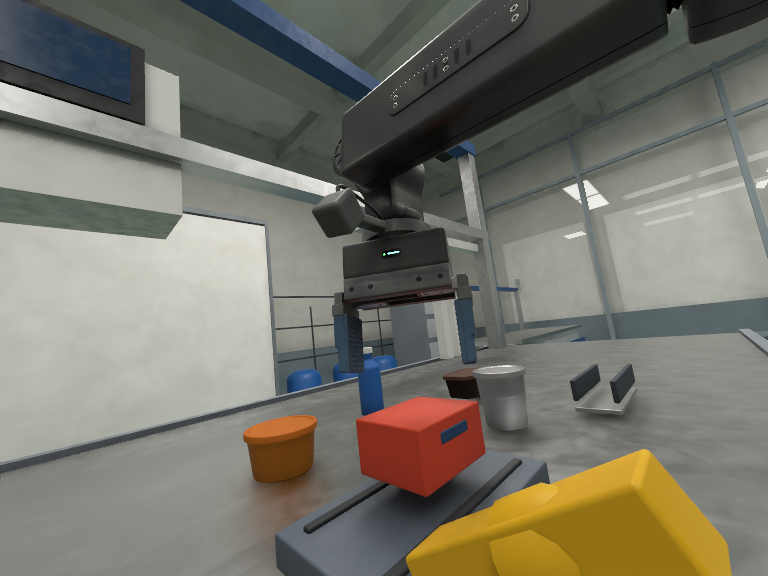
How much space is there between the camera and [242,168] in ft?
3.092

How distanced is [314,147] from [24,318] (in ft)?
16.193

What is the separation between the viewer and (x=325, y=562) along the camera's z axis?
0.203 m

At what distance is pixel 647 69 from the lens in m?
4.939

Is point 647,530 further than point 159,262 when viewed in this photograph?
No

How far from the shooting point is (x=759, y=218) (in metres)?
3.957

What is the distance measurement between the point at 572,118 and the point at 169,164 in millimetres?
6874

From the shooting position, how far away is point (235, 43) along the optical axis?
3427 mm

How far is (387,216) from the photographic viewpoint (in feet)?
0.936

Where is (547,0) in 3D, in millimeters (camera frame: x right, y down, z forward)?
(82, -145, 157)

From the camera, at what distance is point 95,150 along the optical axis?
72.8cm

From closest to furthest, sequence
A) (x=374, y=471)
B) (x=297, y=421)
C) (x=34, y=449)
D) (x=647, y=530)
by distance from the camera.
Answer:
(x=647, y=530) → (x=374, y=471) → (x=297, y=421) → (x=34, y=449)

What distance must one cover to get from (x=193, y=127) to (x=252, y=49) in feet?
5.995

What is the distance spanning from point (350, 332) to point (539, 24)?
24.0 centimetres

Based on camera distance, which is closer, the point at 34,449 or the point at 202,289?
the point at 34,449

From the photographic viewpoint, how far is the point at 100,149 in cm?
73.5

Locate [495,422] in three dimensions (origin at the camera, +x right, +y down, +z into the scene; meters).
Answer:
(0.185, 0.223, 0.515)

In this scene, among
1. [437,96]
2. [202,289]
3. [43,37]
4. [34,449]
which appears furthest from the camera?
[202,289]

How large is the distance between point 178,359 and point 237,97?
389.8 centimetres

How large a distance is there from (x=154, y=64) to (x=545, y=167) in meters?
6.400

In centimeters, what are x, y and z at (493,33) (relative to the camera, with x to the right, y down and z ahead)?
(6.2, -14.3, 17.5)

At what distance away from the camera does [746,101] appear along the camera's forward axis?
4202 millimetres

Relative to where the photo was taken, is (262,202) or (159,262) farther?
(262,202)
